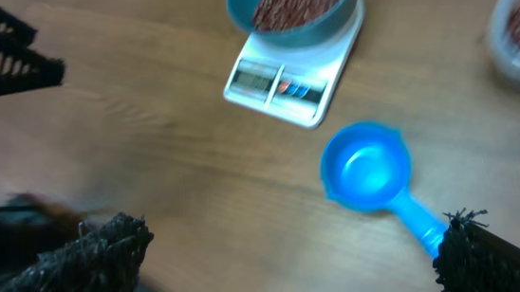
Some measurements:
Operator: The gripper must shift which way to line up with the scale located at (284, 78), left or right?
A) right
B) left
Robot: B)
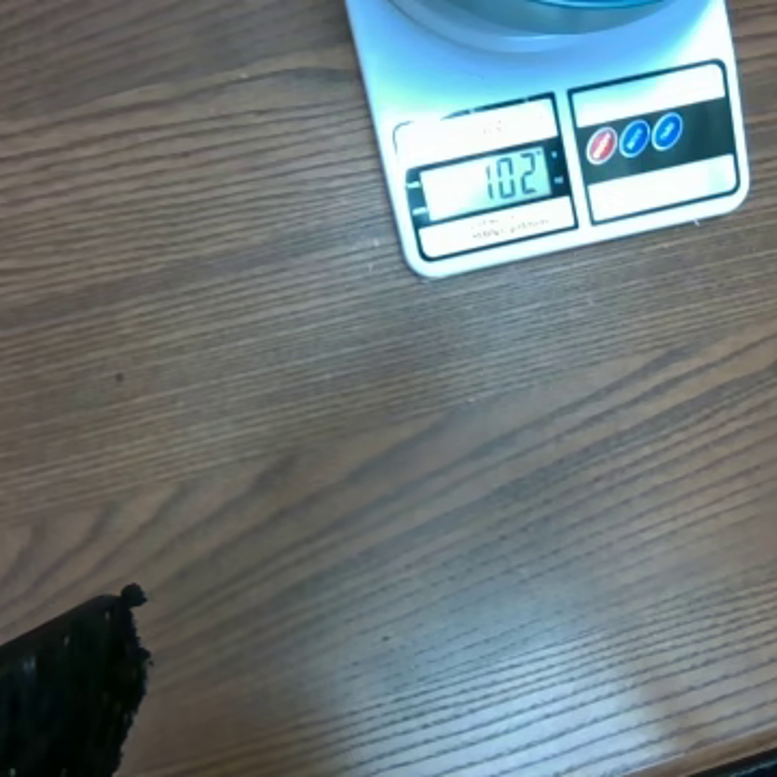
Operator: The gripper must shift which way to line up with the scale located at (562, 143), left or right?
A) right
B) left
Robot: A)
